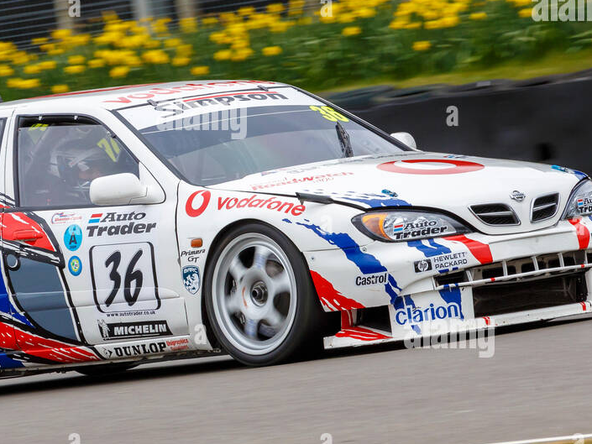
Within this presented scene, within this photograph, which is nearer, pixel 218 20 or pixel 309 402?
pixel 309 402

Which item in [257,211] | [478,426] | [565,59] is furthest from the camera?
[565,59]

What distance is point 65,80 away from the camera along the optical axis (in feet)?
51.4

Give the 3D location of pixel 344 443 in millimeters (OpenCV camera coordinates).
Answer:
(175, 802, 6544)

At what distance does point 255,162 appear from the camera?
30.5 feet

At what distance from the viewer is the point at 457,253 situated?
855 cm

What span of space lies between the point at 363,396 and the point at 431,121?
612 cm

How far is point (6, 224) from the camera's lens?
9.50 m

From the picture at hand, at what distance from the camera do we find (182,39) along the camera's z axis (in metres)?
15.6

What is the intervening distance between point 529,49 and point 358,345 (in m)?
6.47

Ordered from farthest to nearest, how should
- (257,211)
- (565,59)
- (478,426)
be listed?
1. (565,59)
2. (257,211)
3. (478,426)

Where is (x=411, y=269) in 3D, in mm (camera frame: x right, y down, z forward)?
(543, 220, 8468)

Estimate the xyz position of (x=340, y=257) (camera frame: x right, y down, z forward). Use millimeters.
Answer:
(209, 166, 8472)

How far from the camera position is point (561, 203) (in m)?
9.03

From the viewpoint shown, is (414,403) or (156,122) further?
(156,122)

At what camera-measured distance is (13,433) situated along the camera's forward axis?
26.1 feet

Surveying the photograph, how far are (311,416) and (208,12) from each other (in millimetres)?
8979

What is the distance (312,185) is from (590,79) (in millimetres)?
4859

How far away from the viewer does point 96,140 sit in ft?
31.5

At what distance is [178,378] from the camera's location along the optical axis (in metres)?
9.44

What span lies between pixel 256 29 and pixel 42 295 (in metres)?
6.58

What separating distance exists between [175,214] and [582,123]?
4908mm

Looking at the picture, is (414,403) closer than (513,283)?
Yes
